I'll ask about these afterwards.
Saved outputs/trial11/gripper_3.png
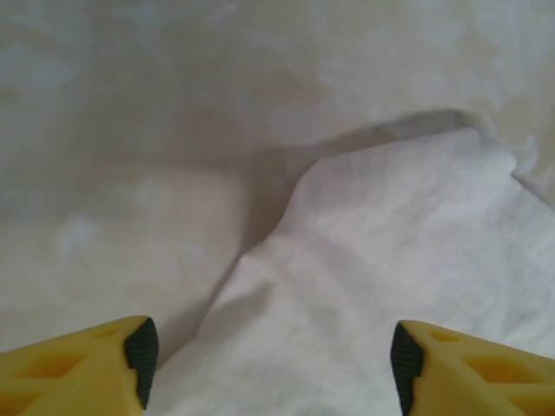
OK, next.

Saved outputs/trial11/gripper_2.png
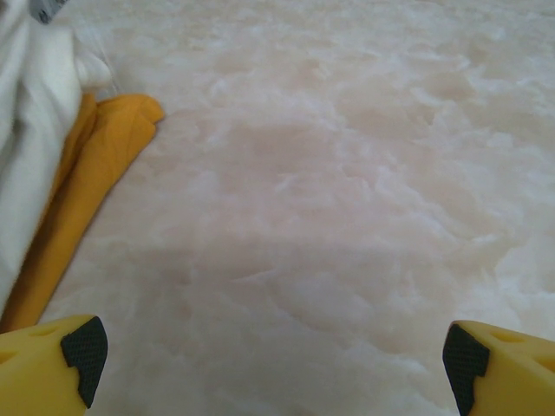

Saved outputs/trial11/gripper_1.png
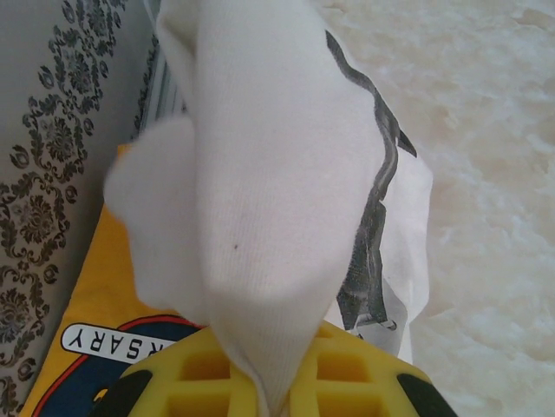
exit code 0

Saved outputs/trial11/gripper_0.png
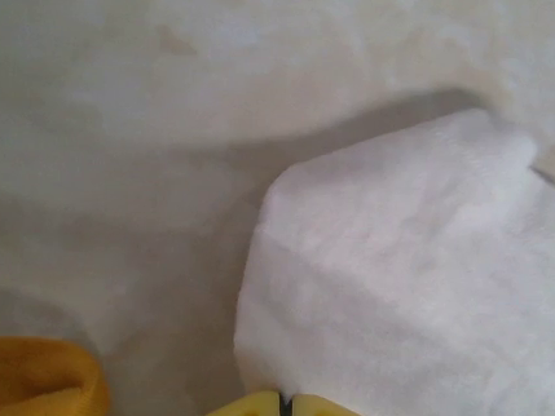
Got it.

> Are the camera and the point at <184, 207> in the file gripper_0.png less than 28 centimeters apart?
yes
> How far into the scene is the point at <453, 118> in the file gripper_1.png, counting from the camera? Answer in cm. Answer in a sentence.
From where the picture was taken, the point at <453, 118> in the file gripper_1.png is about 32.4 centimeters away.
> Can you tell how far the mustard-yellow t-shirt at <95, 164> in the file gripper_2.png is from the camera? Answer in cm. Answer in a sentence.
By my estimate, the mustard-yellow t-shirt at <95, 164> in the file gripper_2.png is 19.4 centimeters from the camera.
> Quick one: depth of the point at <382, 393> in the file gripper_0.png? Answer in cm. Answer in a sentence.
The distance from the camera to the point at <382, 393> in the file gripper_0.png is 13.2 centimeters.
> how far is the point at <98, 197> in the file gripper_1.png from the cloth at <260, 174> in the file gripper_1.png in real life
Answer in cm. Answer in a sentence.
The vector from the cloth at <260, 174> in the file gripper_1.png to the point at <98, 197> in the file gripper_1.png has a length of 26.9 centimeters.
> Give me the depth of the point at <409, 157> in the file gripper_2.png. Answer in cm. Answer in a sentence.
The z-distance from the camera to the point at <409, 157> in the file gripper_2.png is 22.2 centimeters.
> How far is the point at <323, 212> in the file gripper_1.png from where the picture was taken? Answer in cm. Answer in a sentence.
The range from the camera to the point at <323, 212> in the file gripper_1.png is 6.6 centimeters.
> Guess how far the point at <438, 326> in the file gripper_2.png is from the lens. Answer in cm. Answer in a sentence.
Seen from the camera, the point at <438, 326> in the file gripper_2.png lies at a depth of 16.3 centimeters.
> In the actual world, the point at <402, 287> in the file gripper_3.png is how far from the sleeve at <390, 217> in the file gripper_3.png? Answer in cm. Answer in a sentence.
From the point at <402, 287> in the file gripper_3.png to the sleeve at <390, 217> in the file gripper_3.png it is 3.3 centimeters.
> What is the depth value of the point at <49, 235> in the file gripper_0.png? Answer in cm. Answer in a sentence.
Measured from the camera, the point at <49, 235> in the file gripper_0.png is 12.5 centimeters away.
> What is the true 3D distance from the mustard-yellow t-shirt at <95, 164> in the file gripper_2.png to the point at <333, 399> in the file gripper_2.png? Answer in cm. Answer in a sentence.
The direct distance between the mustard-yellow t-shirt at <95, 164> in the file gripper_2.png and the point at <333, 399> in the file gripper_2.png works out to 17.3 centimeters.
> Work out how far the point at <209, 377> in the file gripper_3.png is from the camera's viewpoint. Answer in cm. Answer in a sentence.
The estimated depth of the point at <209, 377> in the file gripper_3.png from the camera is 13.8 centimeters.
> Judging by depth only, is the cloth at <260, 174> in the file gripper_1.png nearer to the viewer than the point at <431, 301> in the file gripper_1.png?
yes
